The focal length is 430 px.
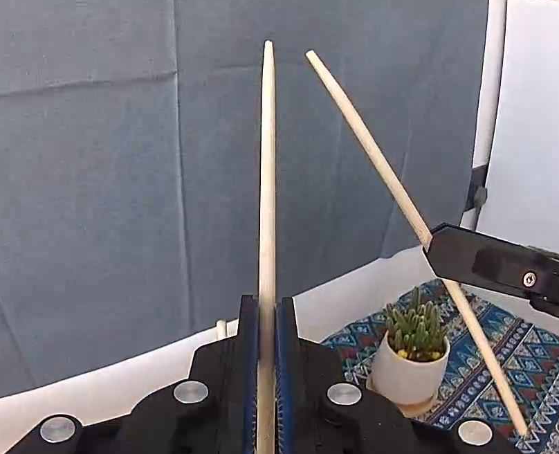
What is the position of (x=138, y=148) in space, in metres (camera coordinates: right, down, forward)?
(-0.129, -0.071, 0.369)

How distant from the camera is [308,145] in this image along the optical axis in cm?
49.4

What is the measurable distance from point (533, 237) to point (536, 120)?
238mm

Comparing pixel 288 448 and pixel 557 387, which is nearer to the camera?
pixel 288 448

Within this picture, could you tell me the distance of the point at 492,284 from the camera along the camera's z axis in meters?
0.147

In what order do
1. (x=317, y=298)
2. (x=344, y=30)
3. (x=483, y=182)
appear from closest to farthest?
(x=344, y=30) → (x=317, y=298) → (x=483, y=182)

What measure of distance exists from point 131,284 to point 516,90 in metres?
0.765

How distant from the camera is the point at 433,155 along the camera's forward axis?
2.220ft

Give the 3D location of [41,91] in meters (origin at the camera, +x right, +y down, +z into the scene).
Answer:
(-0.193, -0.109, 0.295)

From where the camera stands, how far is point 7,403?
374mm

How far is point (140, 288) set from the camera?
42.9cm

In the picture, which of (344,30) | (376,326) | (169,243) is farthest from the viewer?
(376,326)

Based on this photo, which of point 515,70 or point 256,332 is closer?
point 256,332

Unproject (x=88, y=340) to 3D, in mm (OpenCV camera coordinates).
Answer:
(-204, 124, 414)

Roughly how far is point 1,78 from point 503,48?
0.842 meters

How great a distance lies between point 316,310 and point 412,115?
1.064 feet

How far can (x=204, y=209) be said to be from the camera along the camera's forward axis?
17.37 inches

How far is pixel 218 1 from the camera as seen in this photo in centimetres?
36.0

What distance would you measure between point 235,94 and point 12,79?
21.6 centimetres

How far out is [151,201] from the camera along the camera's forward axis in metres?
0.399

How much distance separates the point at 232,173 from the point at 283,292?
0.662 ft

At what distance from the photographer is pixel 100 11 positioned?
0.982ft

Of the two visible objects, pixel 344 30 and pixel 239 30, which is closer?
pixel 239 30
